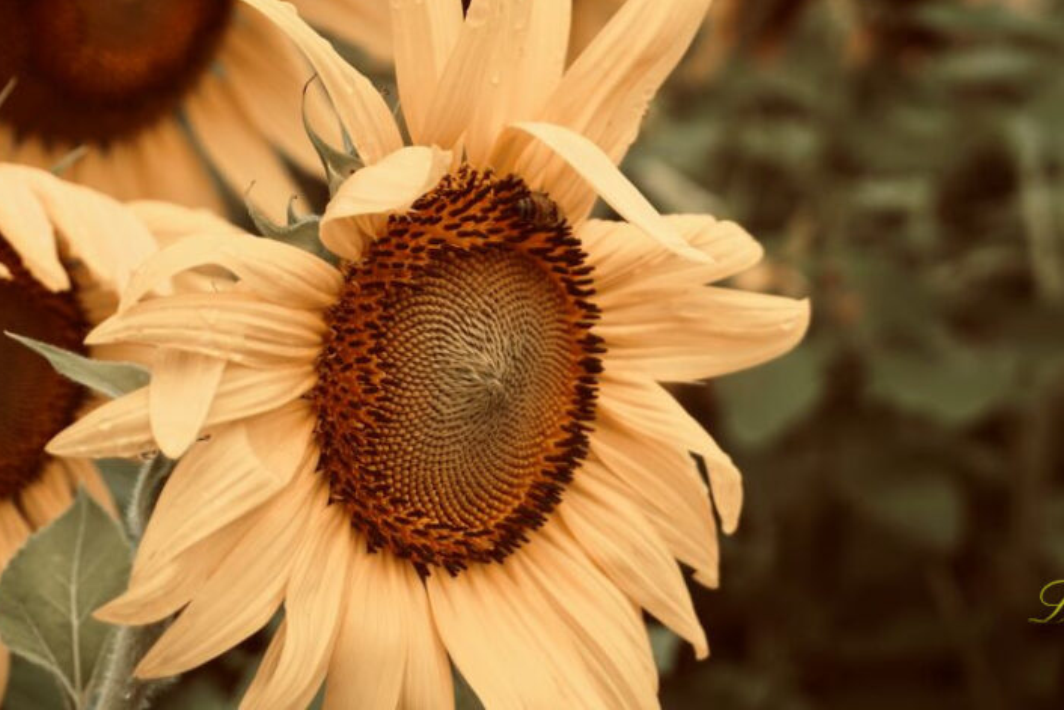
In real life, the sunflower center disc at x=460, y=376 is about 4.4 inches long.
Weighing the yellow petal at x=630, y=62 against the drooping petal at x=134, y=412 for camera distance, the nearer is the drooping petal.
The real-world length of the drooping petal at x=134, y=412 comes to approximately 2.6 inches.
